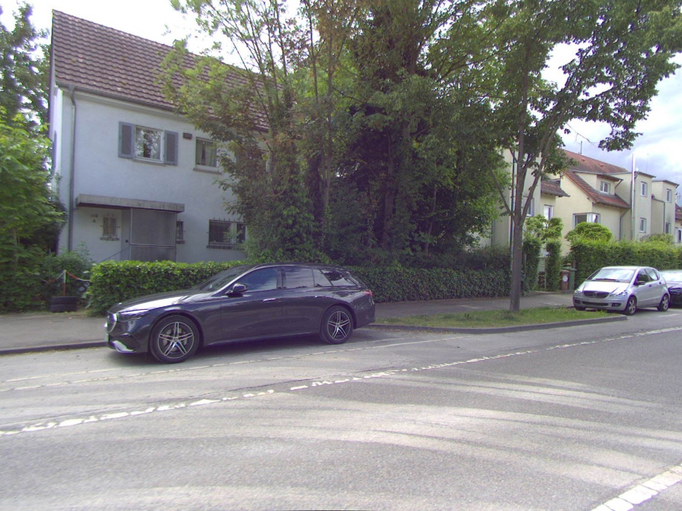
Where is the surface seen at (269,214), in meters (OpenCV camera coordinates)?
(-2.18, -1.19, 12.77)

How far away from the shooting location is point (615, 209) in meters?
34.2

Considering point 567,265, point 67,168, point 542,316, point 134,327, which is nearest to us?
point 134,327

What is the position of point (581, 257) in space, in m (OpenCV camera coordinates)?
(11.90, 0.11, 21.15)

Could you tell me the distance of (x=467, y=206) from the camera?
52.1 feet

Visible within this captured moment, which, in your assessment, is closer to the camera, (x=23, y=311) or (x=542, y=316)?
(x=23, y=311)

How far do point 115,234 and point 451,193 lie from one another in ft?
42.3

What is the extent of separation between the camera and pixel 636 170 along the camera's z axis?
111 ft

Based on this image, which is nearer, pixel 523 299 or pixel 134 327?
pixel 134 327

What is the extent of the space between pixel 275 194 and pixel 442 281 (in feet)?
23.3

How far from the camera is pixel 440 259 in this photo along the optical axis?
15652mm

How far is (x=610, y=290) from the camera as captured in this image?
14339 mm

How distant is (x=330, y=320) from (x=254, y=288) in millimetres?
1708

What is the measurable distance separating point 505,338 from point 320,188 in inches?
363

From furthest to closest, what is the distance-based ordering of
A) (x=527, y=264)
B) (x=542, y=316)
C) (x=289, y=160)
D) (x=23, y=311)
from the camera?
1. (x=527, y=264)
2. (x=289, y=160)
3. (x=542, y=316)
4. (x=23, y=311)

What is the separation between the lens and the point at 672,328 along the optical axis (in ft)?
33.2

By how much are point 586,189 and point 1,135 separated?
112 ft

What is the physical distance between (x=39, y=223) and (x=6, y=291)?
273cm

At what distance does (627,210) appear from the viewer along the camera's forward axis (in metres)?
33.7

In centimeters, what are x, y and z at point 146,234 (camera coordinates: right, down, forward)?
(-659, -69, 1407)

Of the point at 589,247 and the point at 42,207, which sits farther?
the point at 589,247

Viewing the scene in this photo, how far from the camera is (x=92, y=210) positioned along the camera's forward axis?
13.9m

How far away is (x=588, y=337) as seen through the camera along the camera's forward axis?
28.3 ft
